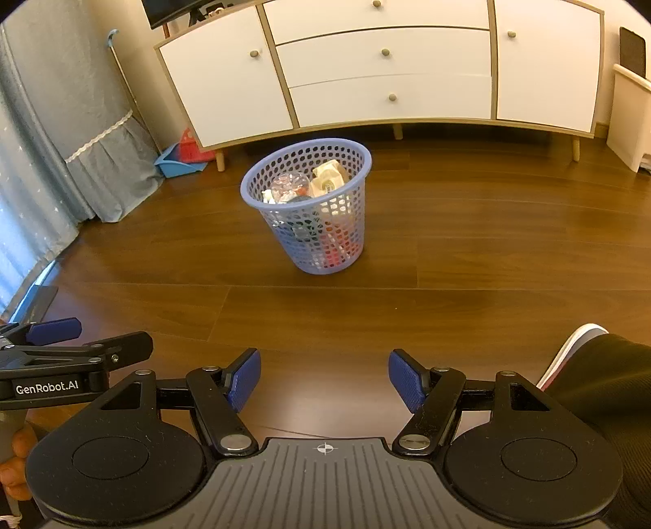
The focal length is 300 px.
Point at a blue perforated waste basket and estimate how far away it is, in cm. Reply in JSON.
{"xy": [252, 184], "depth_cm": 58.1}
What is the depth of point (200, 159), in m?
1.172
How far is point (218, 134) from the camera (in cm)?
92.2
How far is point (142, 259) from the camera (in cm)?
88.1
